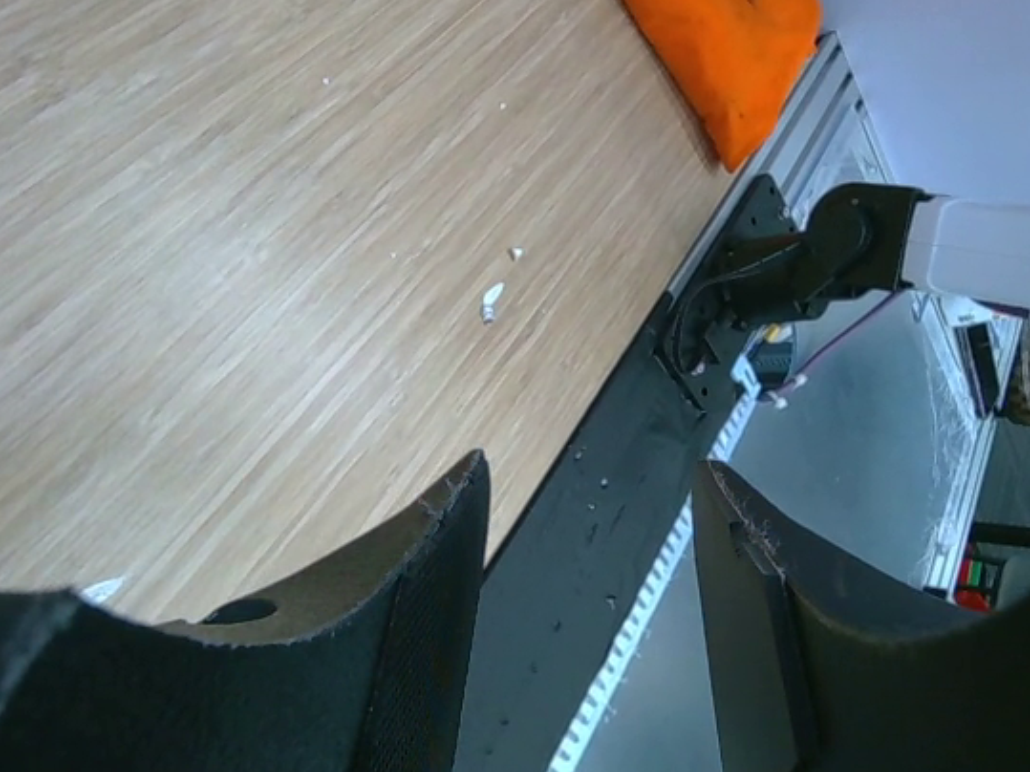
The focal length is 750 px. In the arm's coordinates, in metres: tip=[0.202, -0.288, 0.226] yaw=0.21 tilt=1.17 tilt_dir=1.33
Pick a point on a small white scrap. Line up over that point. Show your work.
Small white scrap: pixel (492, 295)
Where the gripper would land: (214, 454)
Offset right in the picture ≈ 0.135 m
Offset up in the picture ≈ 0.084 m
Picture right, in the arm's axes = (cos(yaw), sin(yaw)) = (cos(0.21), sin(0.21)) = (0.978, 0.208)
Picture up, in the arm's axes = (-sin(yaw), cos(yaw)) = (-0.208, 0.978)
Move = offset right × picture right + offset up × picture up = 0.135 × (0.978, 0.208) + 0.084 × (-0.208, 0.978) = (0.115, 0.110) m
Goal = tip + move = (0.202, -0.288) + (0.115, 0.110) = (0.317, -0.178) m
Length of the move = √(0.115² + 0.110²) = 0.159 m
Lined up before moving (within 0.02 m)? 0.159 ≥ 0.02, so no
